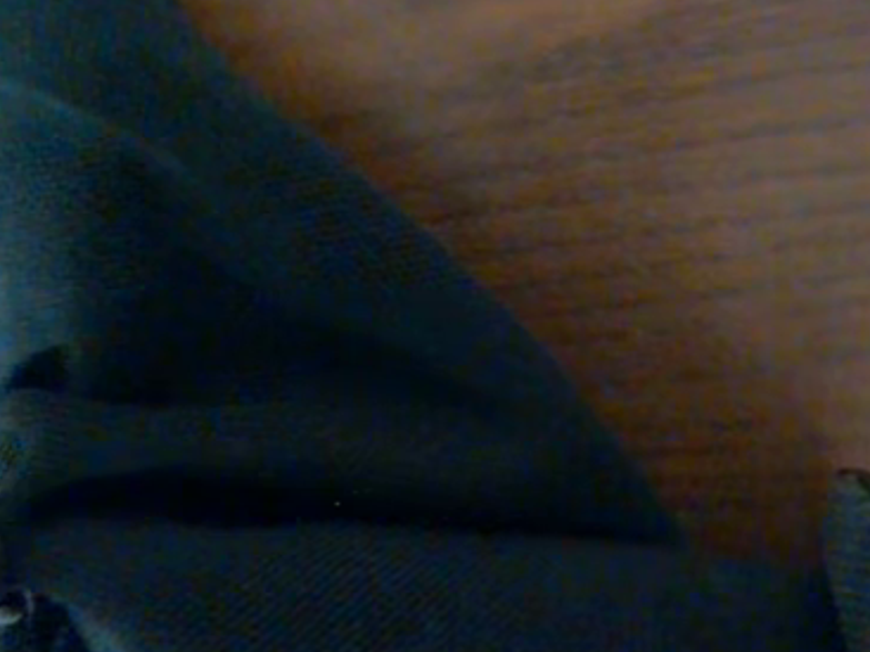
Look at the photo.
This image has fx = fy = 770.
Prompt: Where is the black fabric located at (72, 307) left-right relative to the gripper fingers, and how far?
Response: About 5 cm left.

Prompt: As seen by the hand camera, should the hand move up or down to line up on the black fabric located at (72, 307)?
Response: Up in the wrist-cam view.

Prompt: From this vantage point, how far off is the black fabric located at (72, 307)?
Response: It's 10 cm away.

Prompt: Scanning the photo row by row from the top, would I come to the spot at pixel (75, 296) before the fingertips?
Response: Yes.

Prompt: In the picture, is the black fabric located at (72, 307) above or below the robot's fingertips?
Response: The black fabric located at (72, 307) appears above the robot's fingertips in the picture.

